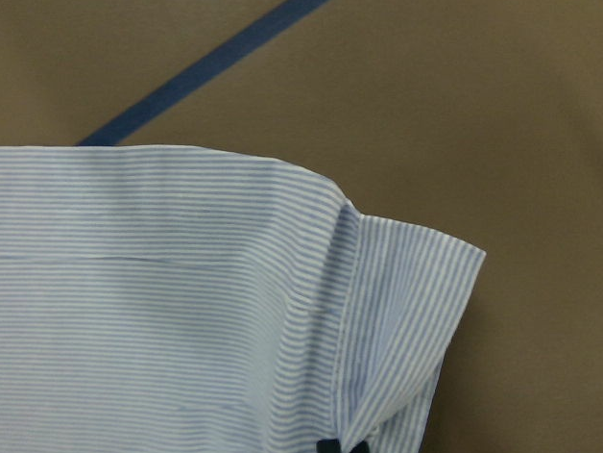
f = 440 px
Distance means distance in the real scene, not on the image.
distance from pixel <32, 273> to pixel <575, 43> is roughly 25.9 centimeters
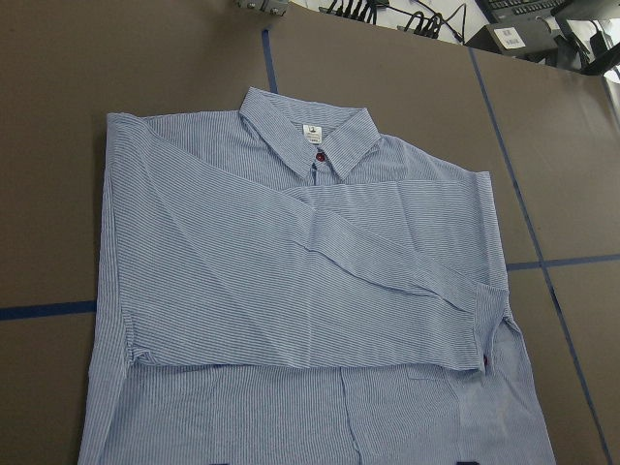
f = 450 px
distance from pixel <138, 92> to pixel <42, 335> is roughly 26.4 centimeters
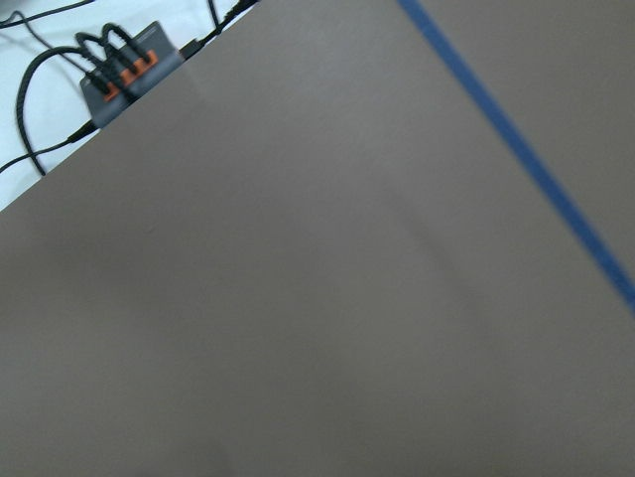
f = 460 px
distance from pixel <30, 225> to pixel <266, 209> is roughly 17.0 centimeters
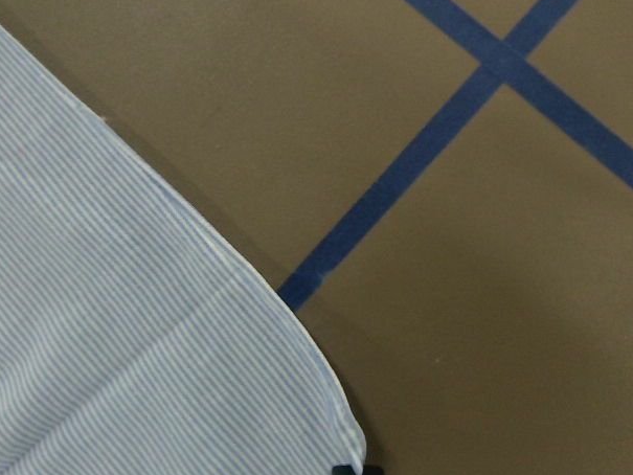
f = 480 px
distance from pixel <34, 41> to pixel <191, 171> is roughly 8.3 centimeters
